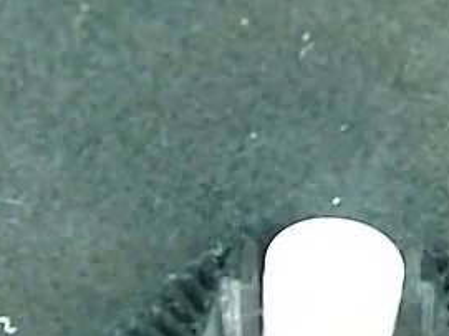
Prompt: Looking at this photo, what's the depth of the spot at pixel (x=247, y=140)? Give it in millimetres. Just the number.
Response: 125

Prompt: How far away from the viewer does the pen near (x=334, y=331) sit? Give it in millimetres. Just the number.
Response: 117

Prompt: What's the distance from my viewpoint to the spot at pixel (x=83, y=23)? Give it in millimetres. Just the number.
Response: 118

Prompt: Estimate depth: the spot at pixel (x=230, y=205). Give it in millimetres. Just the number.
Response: 132

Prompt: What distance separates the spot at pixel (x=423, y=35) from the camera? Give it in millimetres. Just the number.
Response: 111

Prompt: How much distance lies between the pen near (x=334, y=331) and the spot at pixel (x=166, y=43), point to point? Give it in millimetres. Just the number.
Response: 52

